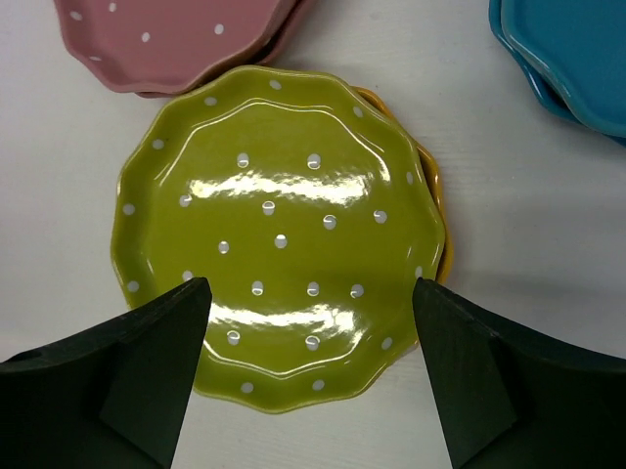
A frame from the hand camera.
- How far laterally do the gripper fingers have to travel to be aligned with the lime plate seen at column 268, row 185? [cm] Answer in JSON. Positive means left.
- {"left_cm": 2.4}
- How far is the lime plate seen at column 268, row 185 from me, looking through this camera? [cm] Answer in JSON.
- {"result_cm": 22.2}
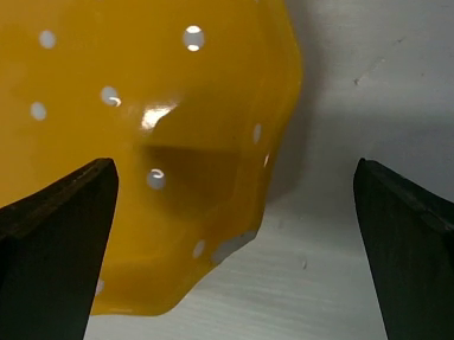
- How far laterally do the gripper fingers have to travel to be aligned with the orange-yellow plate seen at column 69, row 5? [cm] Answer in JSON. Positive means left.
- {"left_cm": 5.7}
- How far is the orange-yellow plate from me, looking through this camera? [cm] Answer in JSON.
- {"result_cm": 16.0}
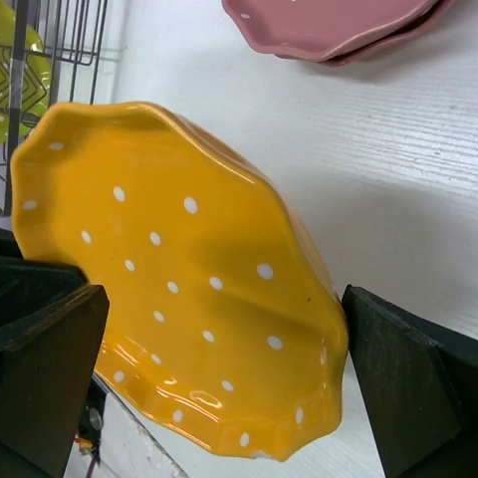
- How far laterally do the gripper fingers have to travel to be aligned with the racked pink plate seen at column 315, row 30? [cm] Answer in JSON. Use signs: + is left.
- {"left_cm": -5.7}
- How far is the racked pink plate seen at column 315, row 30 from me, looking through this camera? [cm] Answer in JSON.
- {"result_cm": 24.0}
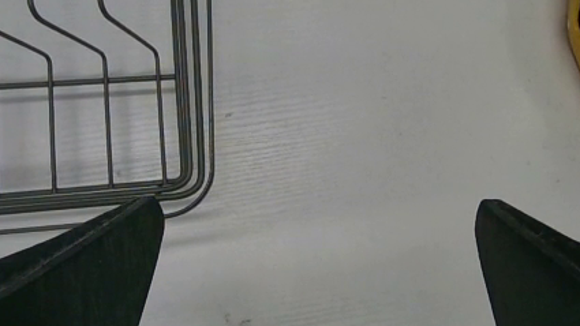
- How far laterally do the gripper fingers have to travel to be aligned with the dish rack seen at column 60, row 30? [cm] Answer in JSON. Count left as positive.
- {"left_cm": 16.4}
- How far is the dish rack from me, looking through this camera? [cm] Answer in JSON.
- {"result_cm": 32.2}
